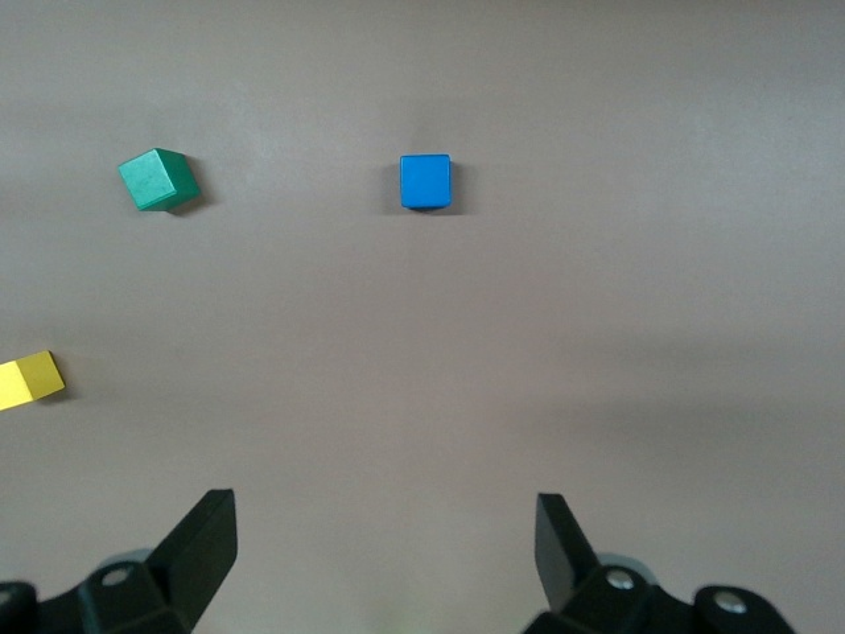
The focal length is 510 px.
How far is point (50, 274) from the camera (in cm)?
60.0
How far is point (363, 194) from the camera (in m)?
0.56
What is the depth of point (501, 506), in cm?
62.2
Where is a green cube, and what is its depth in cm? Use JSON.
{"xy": [160, 181], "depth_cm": 52.0}
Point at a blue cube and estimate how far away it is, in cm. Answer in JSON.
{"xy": [424, 172], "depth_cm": 49.7}
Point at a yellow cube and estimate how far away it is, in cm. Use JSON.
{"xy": [31, 377], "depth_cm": 58.9}
